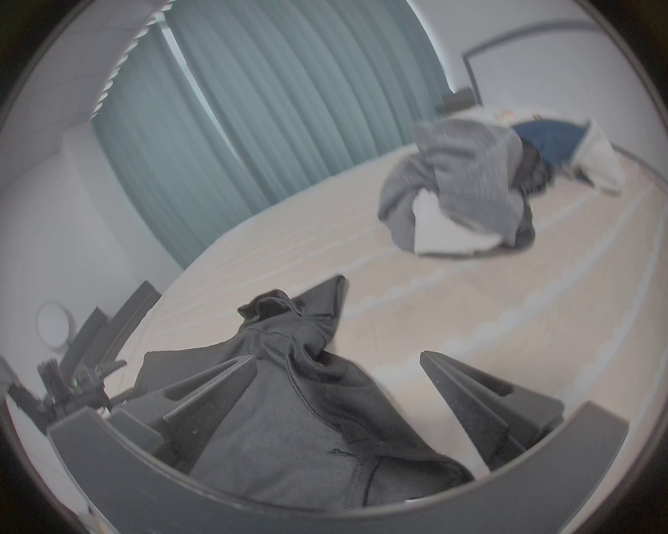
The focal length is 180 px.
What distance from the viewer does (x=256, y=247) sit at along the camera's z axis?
0.54 metres

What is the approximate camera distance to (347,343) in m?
0.16

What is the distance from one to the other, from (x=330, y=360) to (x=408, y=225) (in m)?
0.18

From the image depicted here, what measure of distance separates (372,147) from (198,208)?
5.426ft

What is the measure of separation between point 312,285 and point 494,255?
23.3 centimetres

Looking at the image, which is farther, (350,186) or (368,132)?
(368,132)

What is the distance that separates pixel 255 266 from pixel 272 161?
45.82 inches

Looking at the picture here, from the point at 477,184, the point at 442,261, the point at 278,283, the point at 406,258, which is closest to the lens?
the point at 477,184

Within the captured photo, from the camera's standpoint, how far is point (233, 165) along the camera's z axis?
1.23 metres

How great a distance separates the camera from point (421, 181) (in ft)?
0.75

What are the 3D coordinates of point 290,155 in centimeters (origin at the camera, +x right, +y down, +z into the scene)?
(-32.0, -82.3, 119.0)

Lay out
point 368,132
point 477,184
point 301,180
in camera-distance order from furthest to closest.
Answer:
point 301,180
point 368,132
point 477,184

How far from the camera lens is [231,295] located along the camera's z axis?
1.158 feet

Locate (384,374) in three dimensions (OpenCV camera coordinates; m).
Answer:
(0.040, 0.085, 0.126)

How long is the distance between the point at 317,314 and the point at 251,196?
1.52 meters

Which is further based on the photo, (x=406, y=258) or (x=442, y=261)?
(x=406, y=258)

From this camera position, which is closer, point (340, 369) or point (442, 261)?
point (340, 369)

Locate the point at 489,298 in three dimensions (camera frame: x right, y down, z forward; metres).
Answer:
(0.139, 0.028, 0.128)

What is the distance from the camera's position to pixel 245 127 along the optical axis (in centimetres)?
104.8

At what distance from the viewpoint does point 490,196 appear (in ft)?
0.41

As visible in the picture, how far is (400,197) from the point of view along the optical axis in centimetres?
25.5

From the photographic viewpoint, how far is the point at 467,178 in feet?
0.44

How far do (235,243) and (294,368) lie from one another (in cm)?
76.2
